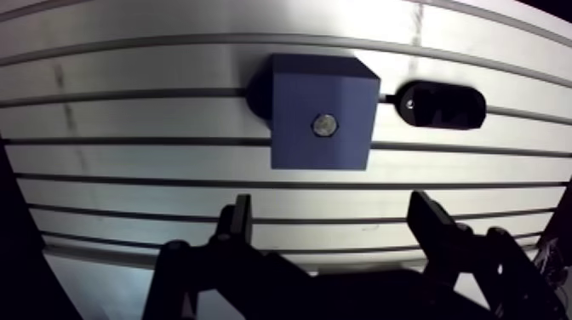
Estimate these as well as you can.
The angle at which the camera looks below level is 59°.
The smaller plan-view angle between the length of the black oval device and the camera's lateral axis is 3°.
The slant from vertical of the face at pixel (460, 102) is 18°.
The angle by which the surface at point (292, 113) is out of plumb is 90°.
